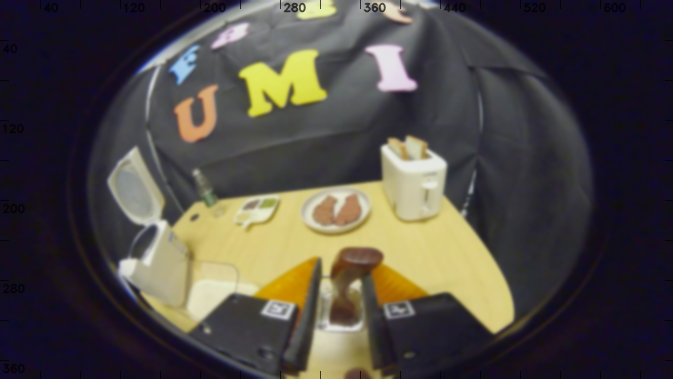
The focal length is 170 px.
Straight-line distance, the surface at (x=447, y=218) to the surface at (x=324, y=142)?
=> 56.8 centimetres
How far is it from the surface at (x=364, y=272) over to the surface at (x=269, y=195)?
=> 62.7 centimetres
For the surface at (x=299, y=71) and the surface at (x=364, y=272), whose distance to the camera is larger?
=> the surface at (x=299, y=71)
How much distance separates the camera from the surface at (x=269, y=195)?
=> 65.5 centimetres
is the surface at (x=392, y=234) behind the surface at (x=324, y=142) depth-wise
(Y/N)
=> N
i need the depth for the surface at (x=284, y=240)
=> 42.9 centimetres
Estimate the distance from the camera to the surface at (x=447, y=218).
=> 38.9 centimetres
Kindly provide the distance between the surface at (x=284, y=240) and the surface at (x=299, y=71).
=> 74.0 centimetres
